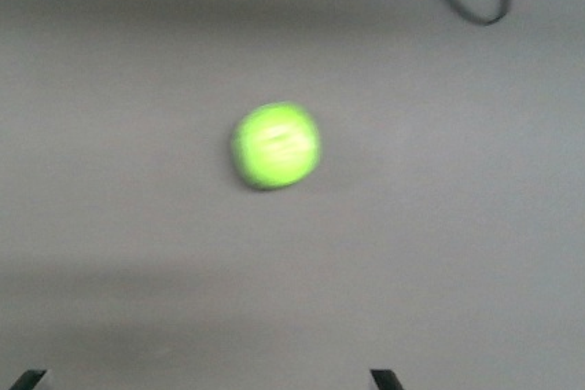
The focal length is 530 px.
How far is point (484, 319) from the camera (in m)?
0.532
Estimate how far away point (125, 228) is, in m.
0.511
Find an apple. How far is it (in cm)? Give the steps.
Pixel: (276, 143)
Endpoints: (269, 105), (282, 188)
Apparent size = √((282 - 269)² + (188 - 105)²) = 84 px
Physical size ≈ 7.0 cm
Depth = focal length · physical size / apparent size = 530 · 7.0 / 84 = 44.2 cm
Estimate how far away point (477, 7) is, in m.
0.497
